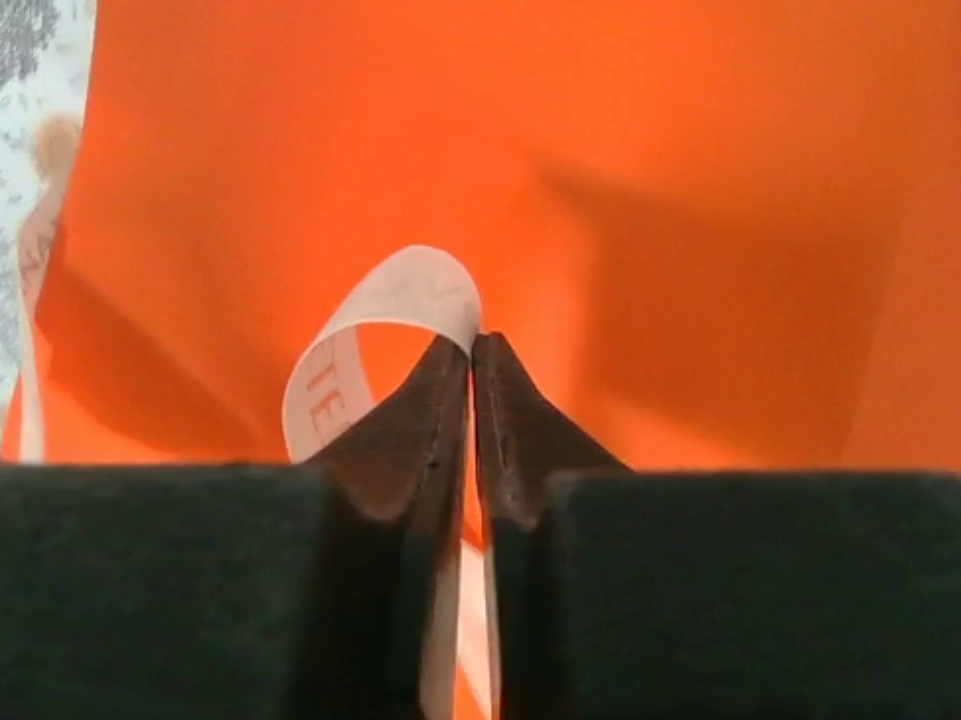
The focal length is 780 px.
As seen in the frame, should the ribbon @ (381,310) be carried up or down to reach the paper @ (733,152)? up
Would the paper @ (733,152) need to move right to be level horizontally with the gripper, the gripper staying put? no
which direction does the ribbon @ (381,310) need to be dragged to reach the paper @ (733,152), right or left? right
